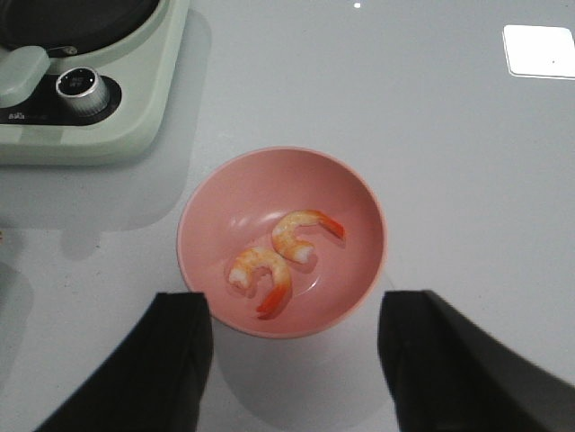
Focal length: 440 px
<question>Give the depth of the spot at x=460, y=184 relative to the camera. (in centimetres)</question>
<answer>37.1 centimetres.</answer>
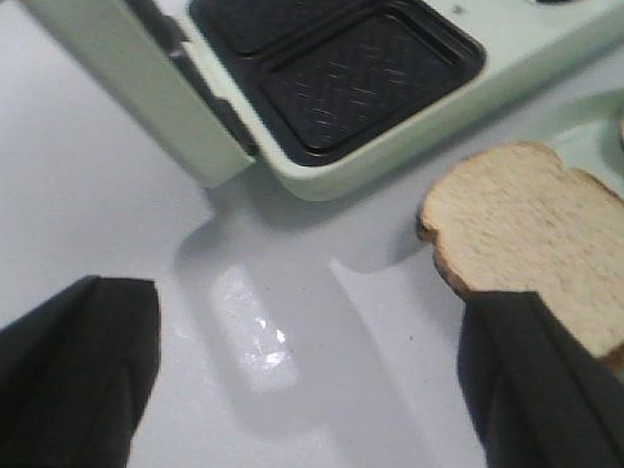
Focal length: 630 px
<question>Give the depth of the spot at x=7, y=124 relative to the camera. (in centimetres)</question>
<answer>59.2 centimetres.</answer>
